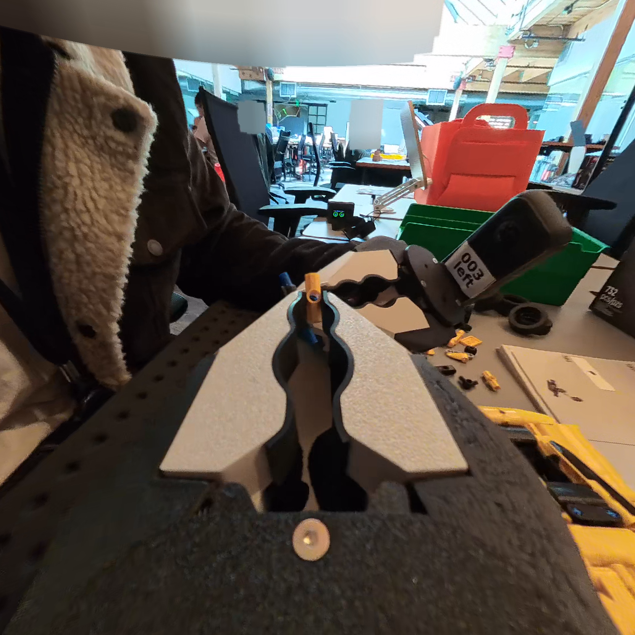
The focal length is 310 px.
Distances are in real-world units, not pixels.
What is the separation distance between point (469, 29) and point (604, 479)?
7.22m

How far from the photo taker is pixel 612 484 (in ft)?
0.56

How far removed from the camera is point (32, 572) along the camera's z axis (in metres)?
0.14

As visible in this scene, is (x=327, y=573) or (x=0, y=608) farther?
(x=0, y=608)

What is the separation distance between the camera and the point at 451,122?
91.0 cm

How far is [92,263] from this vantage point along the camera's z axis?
0.21 metres

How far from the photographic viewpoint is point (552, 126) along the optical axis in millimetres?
4744

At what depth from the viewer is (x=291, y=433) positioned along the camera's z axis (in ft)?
0.25

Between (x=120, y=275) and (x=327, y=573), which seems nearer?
(x=327, y=573)

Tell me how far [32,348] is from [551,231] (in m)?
0.36

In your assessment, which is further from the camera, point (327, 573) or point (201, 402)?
point (201, 402)

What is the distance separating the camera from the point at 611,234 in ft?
3.29

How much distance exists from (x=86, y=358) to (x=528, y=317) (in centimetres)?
51.7

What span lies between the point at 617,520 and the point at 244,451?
177 millimetres

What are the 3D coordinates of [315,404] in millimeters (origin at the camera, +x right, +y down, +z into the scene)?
(-3, 80, 276)

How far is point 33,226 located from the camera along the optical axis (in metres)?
0.20

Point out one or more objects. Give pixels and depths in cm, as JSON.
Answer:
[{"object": "yellow model", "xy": [600, 517], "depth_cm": 13.7}]

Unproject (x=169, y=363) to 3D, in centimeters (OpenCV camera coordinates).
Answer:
(-13.8, 4.4, 28.1)
